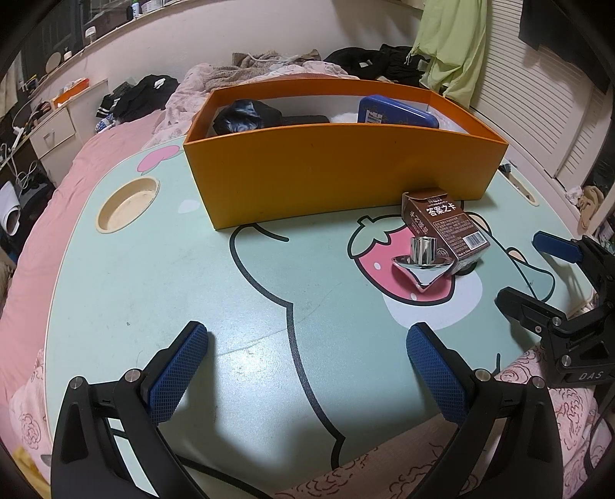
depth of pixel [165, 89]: 845 millimetres
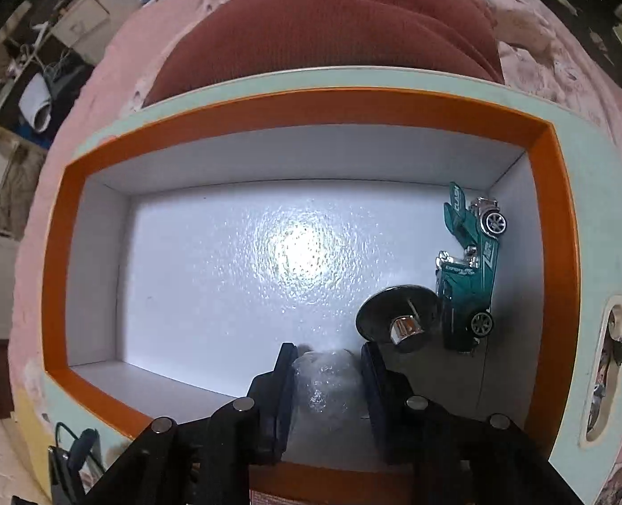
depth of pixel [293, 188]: 150 millimetres
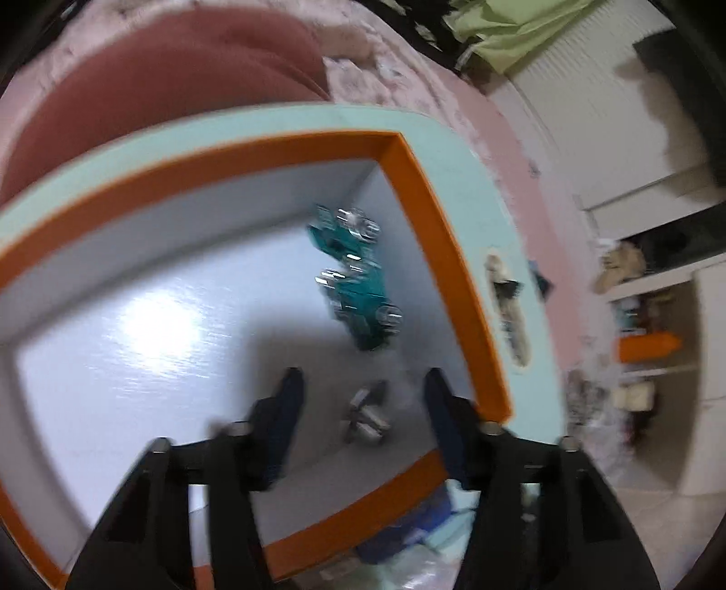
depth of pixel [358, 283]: 154 millimetres
